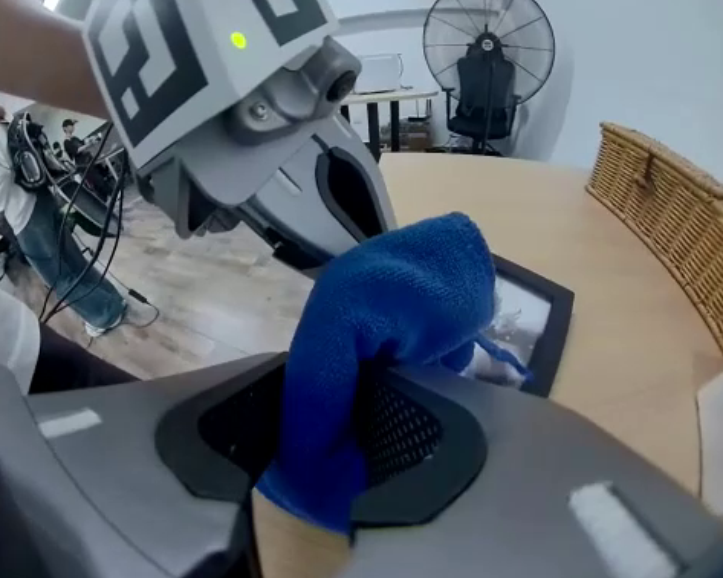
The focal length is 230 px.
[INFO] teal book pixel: Not in the image.
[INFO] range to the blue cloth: 8.9 cm.
